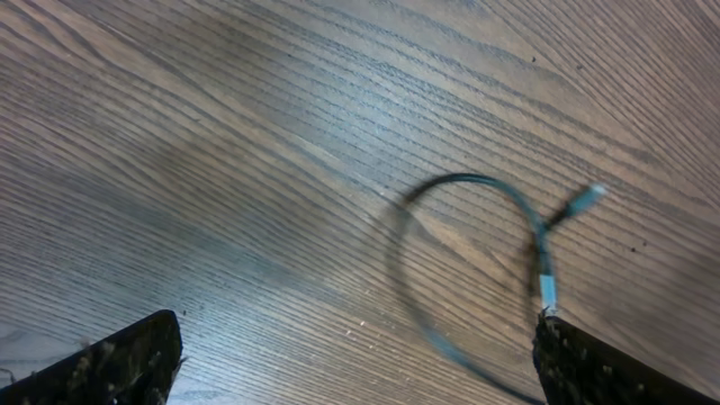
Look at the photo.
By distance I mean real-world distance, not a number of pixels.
The segment joining point (533, 269) and point (108, 226) has a length of 27.2 centimeters.
The camera is separated from point (461, 260) by 24.8 centimeters.
Straight-line distance, point (200, 187) to point (83, 340): 11.0 centimeters.
